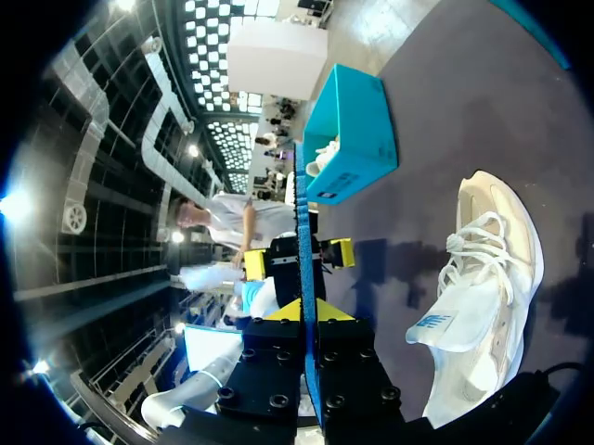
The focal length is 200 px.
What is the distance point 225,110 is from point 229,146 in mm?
1533

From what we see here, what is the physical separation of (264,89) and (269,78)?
0.486 metres

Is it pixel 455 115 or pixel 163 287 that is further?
pixel 163 287

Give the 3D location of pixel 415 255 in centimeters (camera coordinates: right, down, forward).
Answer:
(18.7, 4.9, 31.0)

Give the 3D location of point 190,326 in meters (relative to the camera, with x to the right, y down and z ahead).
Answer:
(-1.253, 1.040, 1.575)

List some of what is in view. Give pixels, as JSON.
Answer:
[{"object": "shoe", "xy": [483, 278]}]

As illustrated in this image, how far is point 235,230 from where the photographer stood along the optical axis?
1227 millimetres

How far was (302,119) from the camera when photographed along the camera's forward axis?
578.1 centimetres

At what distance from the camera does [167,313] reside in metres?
5.100

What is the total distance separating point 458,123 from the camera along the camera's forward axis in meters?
0.207

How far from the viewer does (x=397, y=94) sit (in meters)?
0.351

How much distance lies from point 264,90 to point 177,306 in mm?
8065

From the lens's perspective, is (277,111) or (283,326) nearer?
(283,326)

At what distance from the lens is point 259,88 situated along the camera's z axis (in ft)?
15.764

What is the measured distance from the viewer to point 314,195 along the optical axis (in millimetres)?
608

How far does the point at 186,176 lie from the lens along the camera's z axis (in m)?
6.314

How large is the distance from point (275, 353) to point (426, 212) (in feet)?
1.041

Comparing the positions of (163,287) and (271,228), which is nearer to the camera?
(271,228)
